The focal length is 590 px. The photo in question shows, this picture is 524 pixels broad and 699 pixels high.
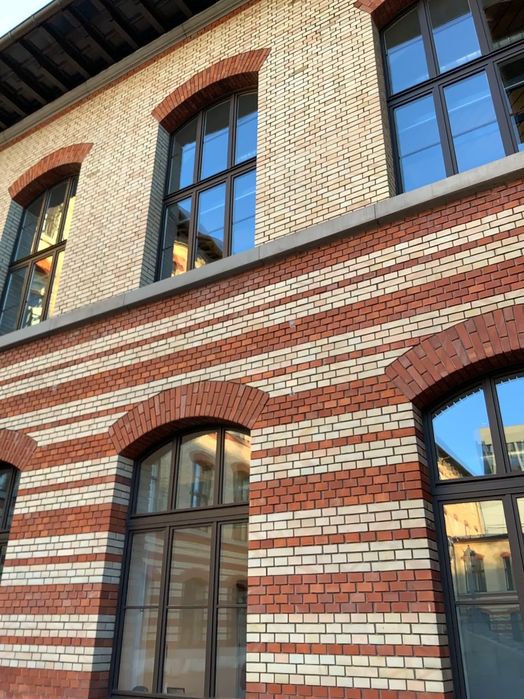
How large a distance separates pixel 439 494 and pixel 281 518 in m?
1.32

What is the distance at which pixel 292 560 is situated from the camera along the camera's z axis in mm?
4793

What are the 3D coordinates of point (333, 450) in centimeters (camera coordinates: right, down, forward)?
(61, 91, 494)

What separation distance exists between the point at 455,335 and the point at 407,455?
1073 mm

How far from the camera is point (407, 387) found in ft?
15.9

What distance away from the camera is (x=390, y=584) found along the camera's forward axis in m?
4.28

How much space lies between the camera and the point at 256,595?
4.89 meters

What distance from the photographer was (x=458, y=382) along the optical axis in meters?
4.78

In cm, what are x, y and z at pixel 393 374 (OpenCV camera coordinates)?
(111, 27, 492)

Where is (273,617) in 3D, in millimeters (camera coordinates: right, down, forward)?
(97, 2212, 4711)

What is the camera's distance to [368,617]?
4.25m

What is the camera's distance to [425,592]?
416 cm

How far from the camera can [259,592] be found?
4.88 meters

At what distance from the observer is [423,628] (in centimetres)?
407
